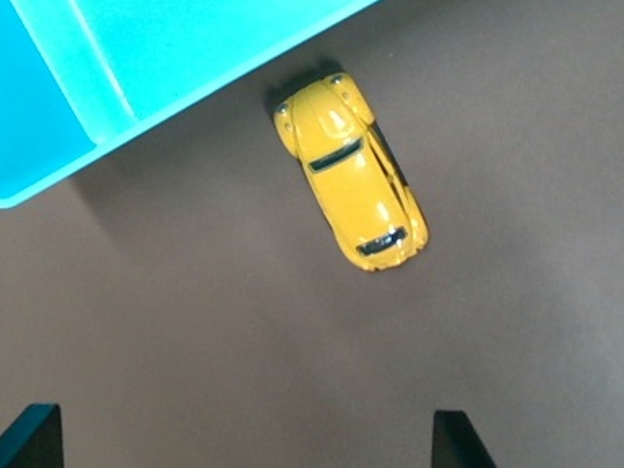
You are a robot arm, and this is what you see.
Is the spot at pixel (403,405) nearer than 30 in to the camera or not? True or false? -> true
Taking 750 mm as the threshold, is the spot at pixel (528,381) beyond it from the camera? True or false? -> false
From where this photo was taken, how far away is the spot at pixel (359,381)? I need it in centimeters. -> 38.2 cm
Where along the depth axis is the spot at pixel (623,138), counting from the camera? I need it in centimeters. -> 32.8 cm
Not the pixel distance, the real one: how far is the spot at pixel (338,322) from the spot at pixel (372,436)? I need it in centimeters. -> 7.6 cm
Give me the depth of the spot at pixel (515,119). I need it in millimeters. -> 331 mm
